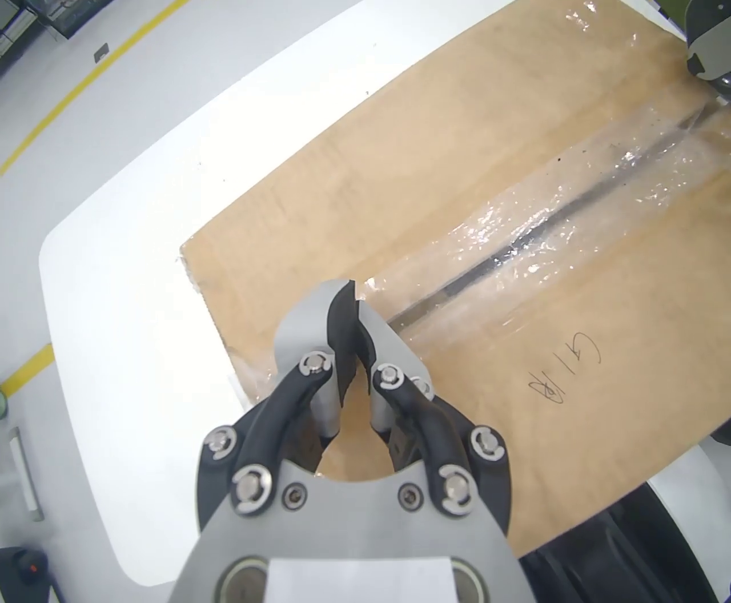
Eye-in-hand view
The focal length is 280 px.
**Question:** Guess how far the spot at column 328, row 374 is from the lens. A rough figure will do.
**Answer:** 3 in

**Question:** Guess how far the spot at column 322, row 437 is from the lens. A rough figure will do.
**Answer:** 4 in

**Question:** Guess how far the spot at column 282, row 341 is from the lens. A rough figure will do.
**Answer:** 4 in

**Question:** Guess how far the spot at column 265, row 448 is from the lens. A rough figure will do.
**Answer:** 3 in

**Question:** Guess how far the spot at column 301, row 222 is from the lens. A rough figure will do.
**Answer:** 6 in

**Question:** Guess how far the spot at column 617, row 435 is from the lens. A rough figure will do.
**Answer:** 4 in

